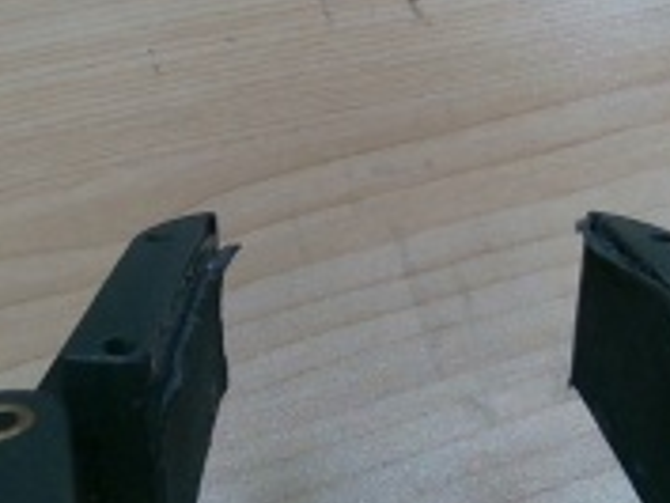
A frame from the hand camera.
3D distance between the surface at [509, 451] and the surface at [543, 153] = 64 mm
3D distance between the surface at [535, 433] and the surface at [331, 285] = 46 mm
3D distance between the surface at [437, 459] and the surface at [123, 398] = 80 mm
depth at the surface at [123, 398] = 71 mm
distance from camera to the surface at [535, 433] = 142 mm
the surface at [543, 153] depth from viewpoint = 172 mm
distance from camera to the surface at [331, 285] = 158 mm
